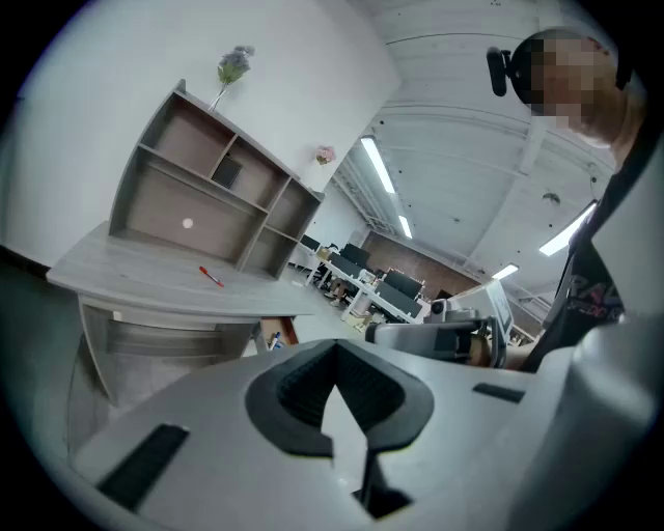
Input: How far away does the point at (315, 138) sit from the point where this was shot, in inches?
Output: Close to 27.3 inches.
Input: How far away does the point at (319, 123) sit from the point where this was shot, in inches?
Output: Close to 25.9 inches.
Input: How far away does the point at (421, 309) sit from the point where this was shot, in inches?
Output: Close to 72.9 inches.
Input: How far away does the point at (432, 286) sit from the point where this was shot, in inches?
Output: Close to 154.5 inches.
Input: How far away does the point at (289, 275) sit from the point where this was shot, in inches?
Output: Close to 124.1 inches.
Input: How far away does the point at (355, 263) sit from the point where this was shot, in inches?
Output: Close to 103.2 inches.
